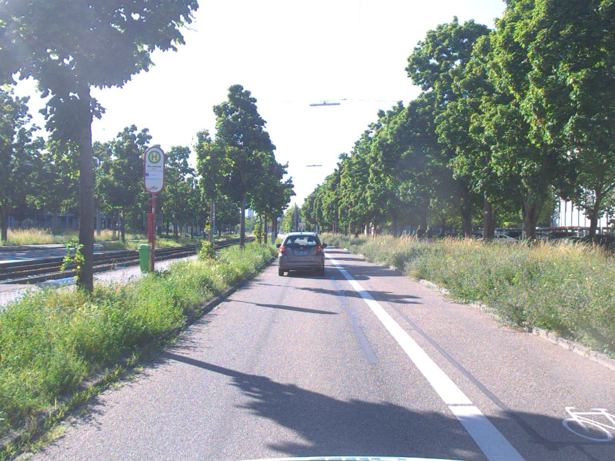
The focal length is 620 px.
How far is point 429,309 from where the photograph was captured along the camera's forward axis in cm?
1250

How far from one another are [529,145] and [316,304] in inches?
739

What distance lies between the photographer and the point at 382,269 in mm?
26313

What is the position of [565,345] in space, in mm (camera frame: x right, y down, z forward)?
(3532, 1506, 8400)

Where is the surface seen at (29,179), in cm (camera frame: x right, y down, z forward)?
(-2469, -430, 5578)

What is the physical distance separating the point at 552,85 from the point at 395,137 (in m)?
23.8

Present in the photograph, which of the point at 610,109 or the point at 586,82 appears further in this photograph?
the point at 610,109

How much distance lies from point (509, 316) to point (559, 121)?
10.6 metres

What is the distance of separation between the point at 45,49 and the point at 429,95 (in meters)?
36.6

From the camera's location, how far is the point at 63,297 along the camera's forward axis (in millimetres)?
9147

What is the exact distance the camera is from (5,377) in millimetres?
5092

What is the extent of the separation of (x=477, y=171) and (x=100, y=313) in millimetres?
31041

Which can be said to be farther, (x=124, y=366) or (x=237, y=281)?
(x=237, y=281)

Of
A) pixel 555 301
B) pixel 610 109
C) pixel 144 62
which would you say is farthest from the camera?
pixel 610 109

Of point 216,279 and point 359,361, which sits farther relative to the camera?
point 216,279

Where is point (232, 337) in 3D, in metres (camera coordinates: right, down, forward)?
(-1.09, 1.49, 9.06)

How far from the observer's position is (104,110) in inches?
370

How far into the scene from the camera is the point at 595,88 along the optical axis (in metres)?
16.9

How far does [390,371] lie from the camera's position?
22.5 ft

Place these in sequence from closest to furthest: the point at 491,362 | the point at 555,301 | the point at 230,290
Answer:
the point at 491,362 → the point at 555,301 → the point at 230,290

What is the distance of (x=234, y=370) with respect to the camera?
7.05m

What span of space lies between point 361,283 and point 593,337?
11584 millimetres

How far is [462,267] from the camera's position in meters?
14.6
